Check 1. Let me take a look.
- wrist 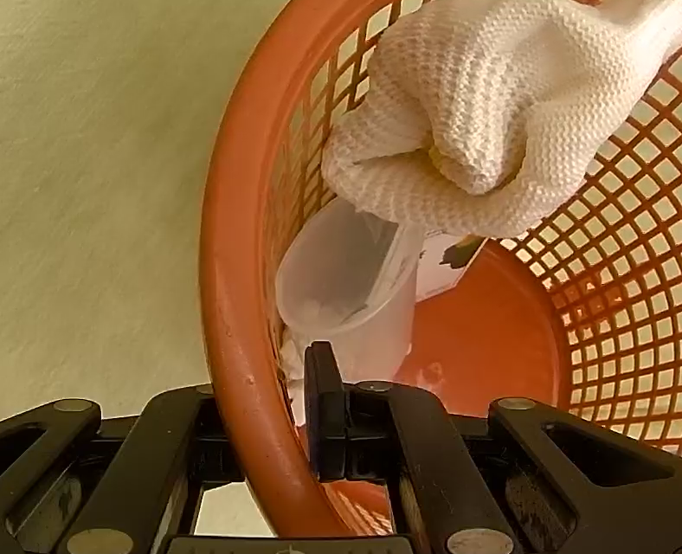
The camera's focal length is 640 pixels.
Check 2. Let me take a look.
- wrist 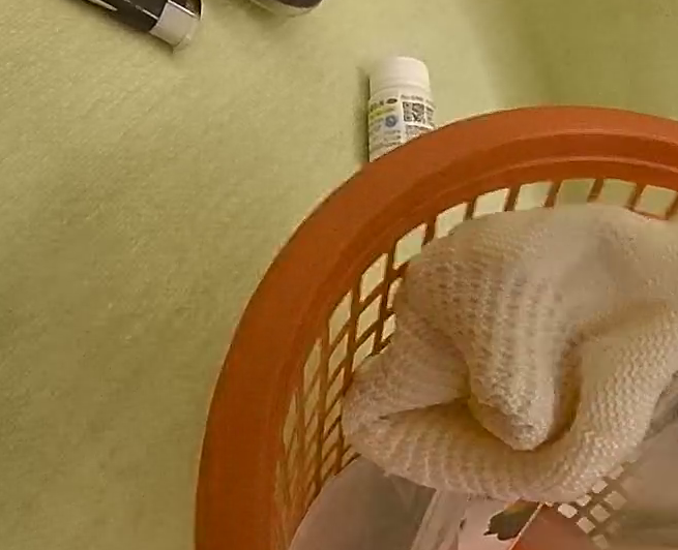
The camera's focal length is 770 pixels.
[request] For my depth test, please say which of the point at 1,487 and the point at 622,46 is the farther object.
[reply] The point at 622,46 is further.
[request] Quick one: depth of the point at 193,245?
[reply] Depth: 262 millimetres.
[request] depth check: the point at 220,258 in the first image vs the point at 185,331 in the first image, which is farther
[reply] The farther one is the point at 185,331 in the first image.
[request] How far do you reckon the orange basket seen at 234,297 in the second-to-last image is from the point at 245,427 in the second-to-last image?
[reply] I'd say 19 millimetres.
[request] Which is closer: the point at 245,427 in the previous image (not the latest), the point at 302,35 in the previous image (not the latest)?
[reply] Should be the point at 245,427 in the previous image (not the latest).
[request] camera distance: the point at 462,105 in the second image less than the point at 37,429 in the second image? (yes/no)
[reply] no
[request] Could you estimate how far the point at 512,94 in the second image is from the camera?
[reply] Maybe 492 millimetres.
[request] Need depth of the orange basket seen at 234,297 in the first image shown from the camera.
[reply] I'd say 96 millimetres.
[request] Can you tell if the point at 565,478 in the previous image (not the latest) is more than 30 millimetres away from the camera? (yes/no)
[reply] yes
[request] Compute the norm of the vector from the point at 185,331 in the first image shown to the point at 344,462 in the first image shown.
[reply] About 174 millimetres.
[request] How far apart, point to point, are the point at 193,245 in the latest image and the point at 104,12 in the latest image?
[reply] My estimate is 87 millimetres.
